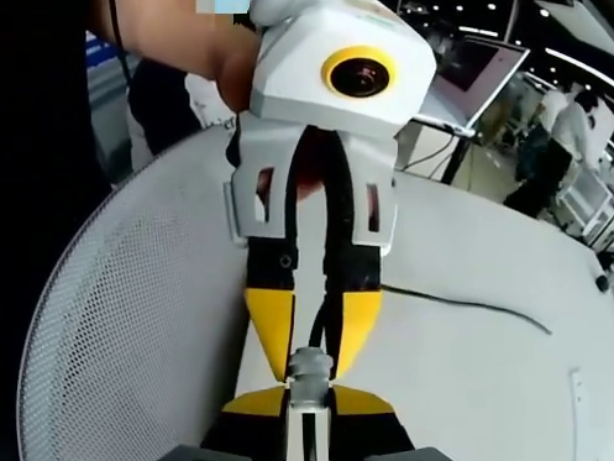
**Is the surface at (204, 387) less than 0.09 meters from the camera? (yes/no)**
No.

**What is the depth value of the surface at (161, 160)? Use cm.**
Depth: 22.0 centimeters.

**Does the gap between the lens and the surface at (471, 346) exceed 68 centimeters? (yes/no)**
No.

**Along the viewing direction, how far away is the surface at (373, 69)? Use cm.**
8.1 centimeters, roughly.

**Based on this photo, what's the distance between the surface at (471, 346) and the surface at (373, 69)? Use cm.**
It's about 34.8 centimeters.

